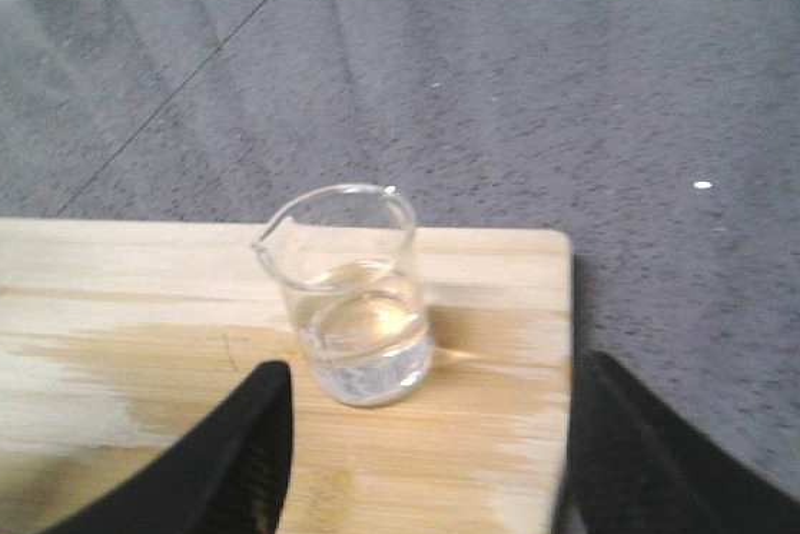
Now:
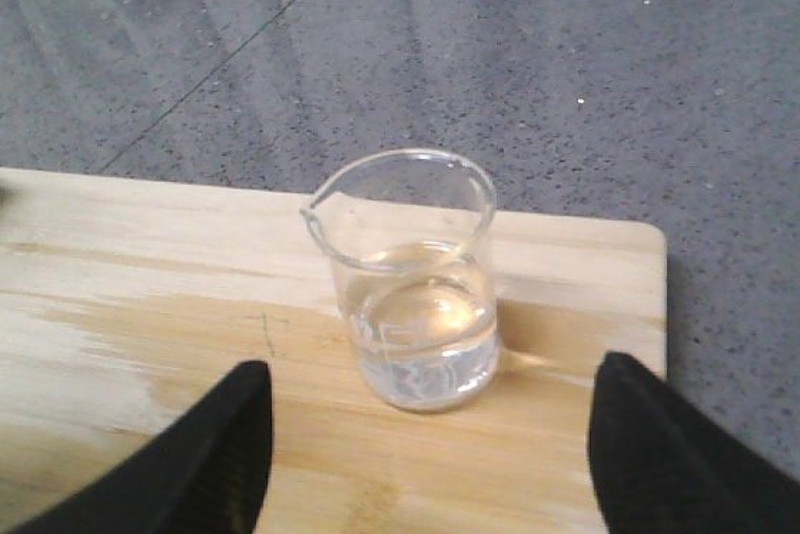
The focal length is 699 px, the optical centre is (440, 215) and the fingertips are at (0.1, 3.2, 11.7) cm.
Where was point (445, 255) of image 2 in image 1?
[379, 272]
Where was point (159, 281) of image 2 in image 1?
[126, 313]
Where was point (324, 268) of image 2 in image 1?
[274, 290]
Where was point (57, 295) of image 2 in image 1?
[33, 333]
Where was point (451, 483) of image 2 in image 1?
[396, 463]
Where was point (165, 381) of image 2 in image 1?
[141, 400]
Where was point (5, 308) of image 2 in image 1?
out of view
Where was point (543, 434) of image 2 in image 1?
[471, 415]
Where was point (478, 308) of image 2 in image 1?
[410, 314]
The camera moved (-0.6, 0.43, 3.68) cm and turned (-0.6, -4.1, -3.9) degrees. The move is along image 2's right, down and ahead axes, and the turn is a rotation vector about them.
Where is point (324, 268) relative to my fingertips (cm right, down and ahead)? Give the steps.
Same point in image 1: (274, 290)
Lens distortion: small
With the camera's turn undone = (274, 290) rotated by (0.6, 4.1, 3.9) degrees = (322, 272)
Shift in y = 272 - 268 = 4 px, too small to triangulate
Depth by eye ≈ 25.2 cm
Right of the camera = (x - centre x) * depth / focal length = (324 - 440) * 25.2 / 699 = -4.2 cm
Down from the camera = (y - centre y) * depth / focal length = (268 - 215) * 25.2 / 699 = 1.9 cm
Offset = (right, down, depth) - fingertips = (-4.2, 1.9, 25.2) - (0.1, 3.2, 11.7) = (-4.3, -1.3, 13.5) cm
Is that point where the fingertips would close? no
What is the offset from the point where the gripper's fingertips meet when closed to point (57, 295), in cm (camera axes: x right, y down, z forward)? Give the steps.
Same point in image 1: (33, 333)
Lens distortion: small
With the camera's turn undone = (33, 333) rotated by (0.6, 4.1, 3.9) degrees = (91, 296)
Shift in x = 91 - 57 = 34 px
Pixels from centre = 91 - 440 = -349 px
Depth = (focal length * move right - pixels from centre * move ahead) / shift = (699 * (-0.6) - (-349) * 3.68) / 34 = (-419.4 - (-1284.32)) / 34 = 864.92 / 34 = 25.4 cm
Right of the camera ≈ -13.8 cm
Down from the camera ≈ 2.9 cm
Offset = (right, down, depth) - fingertips = (-13.8, 2.9, 25.4) - (0.1, 3.2, 11.7) = (-13.9, -0.3, 13.7) cm
Is that point where the fingertips would close? no
